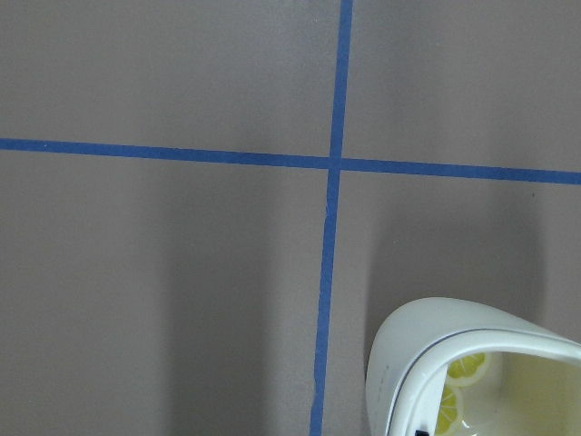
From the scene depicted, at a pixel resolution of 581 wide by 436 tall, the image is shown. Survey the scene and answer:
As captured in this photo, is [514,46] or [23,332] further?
[23,332]

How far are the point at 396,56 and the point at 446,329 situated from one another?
23.0 centimetres

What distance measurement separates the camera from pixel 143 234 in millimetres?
366

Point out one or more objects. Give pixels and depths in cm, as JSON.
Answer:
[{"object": "cream bowl", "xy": [472, 372], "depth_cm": 34.4}]

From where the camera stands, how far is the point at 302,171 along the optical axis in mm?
358

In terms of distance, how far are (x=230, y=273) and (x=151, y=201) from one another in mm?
94

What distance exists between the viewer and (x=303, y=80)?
357 mm

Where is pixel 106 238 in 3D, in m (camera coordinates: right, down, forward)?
(-0.162, 0.019, 0.368)

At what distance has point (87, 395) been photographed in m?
0.371

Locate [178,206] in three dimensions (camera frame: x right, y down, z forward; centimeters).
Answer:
(-9.8, -0.9, 36.4)

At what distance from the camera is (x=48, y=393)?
14.68 inches

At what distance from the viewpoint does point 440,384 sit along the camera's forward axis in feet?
0.722

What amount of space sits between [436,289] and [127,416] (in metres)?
0.291

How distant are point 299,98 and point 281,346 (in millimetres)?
213

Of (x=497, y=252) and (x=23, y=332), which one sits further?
(x=23, y=332)

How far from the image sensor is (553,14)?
0.345m

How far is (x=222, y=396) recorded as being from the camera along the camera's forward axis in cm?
36.4
